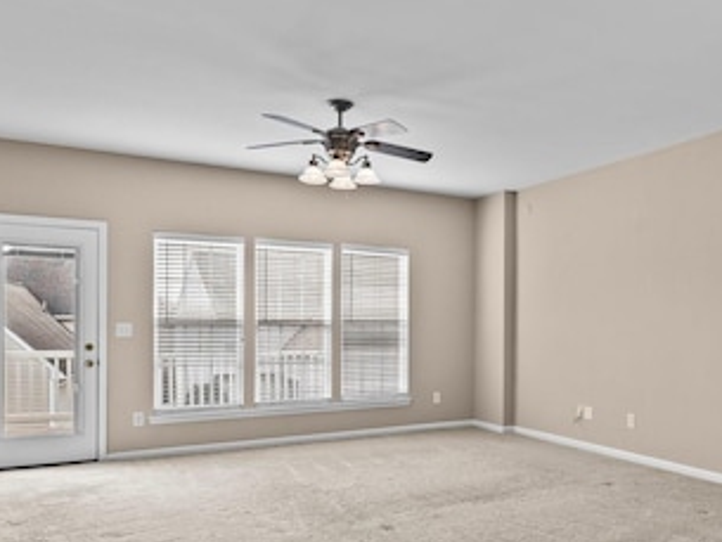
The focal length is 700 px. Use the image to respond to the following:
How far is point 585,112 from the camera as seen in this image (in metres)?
5.02

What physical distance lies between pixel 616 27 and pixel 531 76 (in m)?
0.85

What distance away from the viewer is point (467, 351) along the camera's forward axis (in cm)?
831

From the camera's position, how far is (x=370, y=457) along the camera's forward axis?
6.41 meters

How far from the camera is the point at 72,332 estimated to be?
22.2 ft

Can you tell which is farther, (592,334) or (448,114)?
(592,334)

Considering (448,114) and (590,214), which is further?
(590,214)

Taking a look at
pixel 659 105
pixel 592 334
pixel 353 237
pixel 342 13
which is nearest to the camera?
pixel 342 13

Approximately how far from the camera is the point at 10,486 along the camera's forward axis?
19.0 ft

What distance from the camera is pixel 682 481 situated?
5011 mm

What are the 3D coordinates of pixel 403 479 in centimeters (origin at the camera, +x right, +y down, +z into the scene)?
(35, 166, 548)

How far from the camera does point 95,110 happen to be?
5709 mm

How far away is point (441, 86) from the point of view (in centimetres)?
473

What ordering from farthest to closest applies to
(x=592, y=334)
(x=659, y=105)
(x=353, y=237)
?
1. (x=353, y=237)
2. (x=592, y=334)
3. (x=659, y=105)

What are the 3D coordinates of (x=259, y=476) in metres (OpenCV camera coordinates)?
(-0.78, 1.67, 5.76)

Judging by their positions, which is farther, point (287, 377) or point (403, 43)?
point (287, 377)

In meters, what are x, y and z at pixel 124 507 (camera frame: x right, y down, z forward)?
(-1.55, 1.61, 4.99)

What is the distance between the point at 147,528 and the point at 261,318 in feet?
10.6

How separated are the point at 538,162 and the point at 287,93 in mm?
2610

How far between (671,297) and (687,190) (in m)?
0.90

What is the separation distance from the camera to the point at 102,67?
4.81 metres

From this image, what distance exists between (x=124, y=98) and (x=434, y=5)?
8.67 ft

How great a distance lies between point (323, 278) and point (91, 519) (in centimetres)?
363
